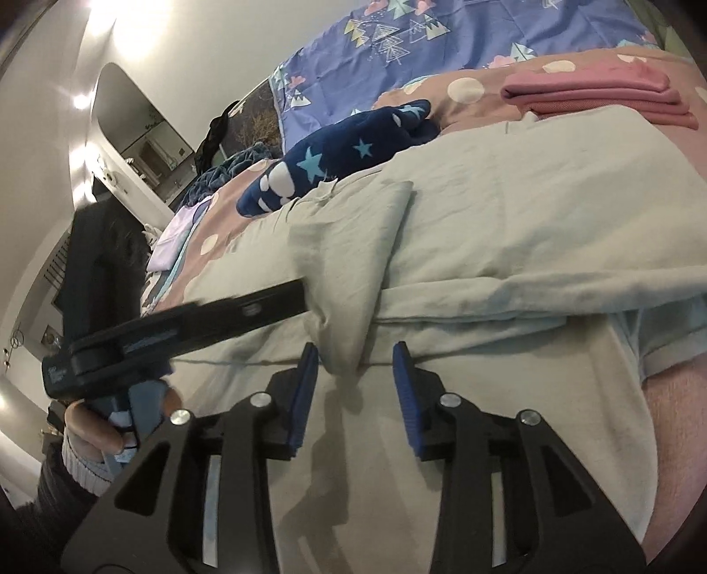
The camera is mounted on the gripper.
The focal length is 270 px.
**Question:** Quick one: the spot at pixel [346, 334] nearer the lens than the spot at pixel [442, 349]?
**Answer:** No

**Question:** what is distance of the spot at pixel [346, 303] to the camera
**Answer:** Around 0.138 metres

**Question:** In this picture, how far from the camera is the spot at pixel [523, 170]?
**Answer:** Around 0.122 metres

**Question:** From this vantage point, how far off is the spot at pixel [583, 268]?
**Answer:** Around 0.070 metres

